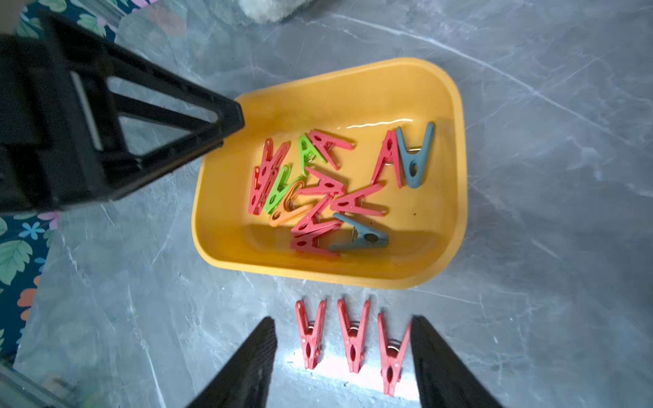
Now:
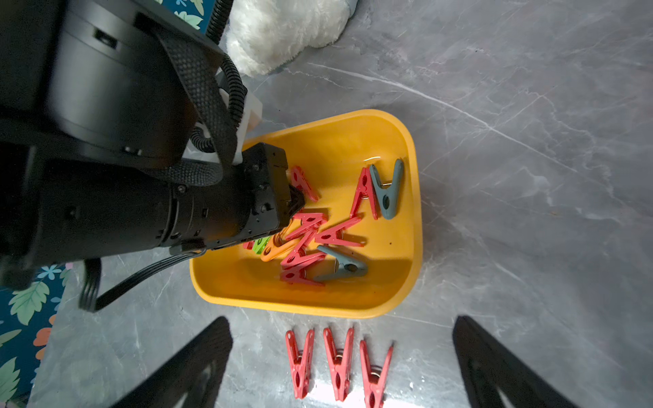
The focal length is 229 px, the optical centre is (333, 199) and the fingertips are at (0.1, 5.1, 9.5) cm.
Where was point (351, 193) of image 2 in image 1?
[372, 158]
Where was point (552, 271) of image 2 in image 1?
[595, 250]
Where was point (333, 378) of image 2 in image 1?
[347, 351]
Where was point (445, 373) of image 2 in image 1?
[469, 349]
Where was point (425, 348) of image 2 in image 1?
[449, 323]
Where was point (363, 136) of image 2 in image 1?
[392, 93]
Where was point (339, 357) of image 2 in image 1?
[354, 329]
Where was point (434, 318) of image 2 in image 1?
[460, 293]
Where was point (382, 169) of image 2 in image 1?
[409, 133]
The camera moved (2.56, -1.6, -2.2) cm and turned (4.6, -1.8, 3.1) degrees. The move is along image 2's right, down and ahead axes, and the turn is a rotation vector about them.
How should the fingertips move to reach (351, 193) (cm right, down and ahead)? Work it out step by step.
In image 1: (372, 158)
Lens distortion: small
With the camera's turn undone = (372, 158) rotated by (-4.6, 1.8, -3.1) degrees = (377, 174)
Disparity in x = 377 − 351 = 26 px
Pixels from centre = 377 − 333 = 44 px
Depth = (focal length × move right − pixels from centre × move ahead) ÷ disparity = (229 × 2.56 − 44 × (-2.2)) ÷ 26 = (586.24 − (-96.8)) ÷ 26 = 683.04 ÷ 26 = 26.3 cm
Right of the camera = (x − centre x) × depth ÷ focal length = (351 − 333) × 26.3 ÷ 229 = 2.1 cm
Down from the camera = (y − centre y) × depth ÷ focal length = (193 − 199) × 26.3 ÷ 229 = -0.7 cm
From the fingertips = (right, down, depth) − fingertips = (2.1, -0.7, 26.3) − (0.1, 5.1, 9.5) = (2.0, -5.8, 16.8) cm
Would the fingertips close on that exact spot? no
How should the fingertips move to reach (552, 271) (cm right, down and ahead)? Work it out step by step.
In image 1: (595, 250)
Lens distortion: small
With the camera's turn undone = (595, 250) rotated by (-4.6, 1.8, -3.1) degrees = (621, 257)
Disparity in x = 621 − 552 = 69 px
Pixels from centre = 621 − 333 = 288 px
Depth = (focal length × move right − pixels from centre × move ahead) ÷ disparity = (229 × 2.56 − 288 × (-2.2)) ÷ 69 = (586.24 − (-633.6)) ÷ 69 = 1219.84 ÷ 69 = 17.7 cm
Right of the camera ≈ 16.9 cm
Down from the camera ≈ 5.2 cm
From the fingertips = (right, down, depth) − fingertips = (16.9, 5.2, 17.7) − (0.1, 5.1, 9.5) = (16.8, 0.1, 8.2) cm
Would the fingertips close on that exact spot? no
